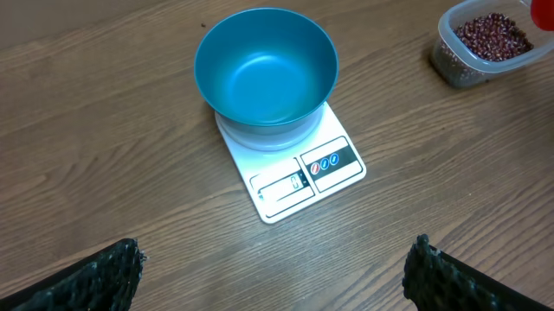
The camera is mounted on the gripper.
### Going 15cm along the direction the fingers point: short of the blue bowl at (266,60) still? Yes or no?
yes

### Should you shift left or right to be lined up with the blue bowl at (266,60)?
left

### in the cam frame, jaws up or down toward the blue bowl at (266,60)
up

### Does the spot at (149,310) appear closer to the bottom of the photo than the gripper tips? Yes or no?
yes

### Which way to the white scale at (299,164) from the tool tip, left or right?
right

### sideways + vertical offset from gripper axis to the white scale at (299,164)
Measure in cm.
right: 2.7cm and down: 9.9cm

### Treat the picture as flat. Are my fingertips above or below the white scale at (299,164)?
below

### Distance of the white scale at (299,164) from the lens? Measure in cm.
36.6cm

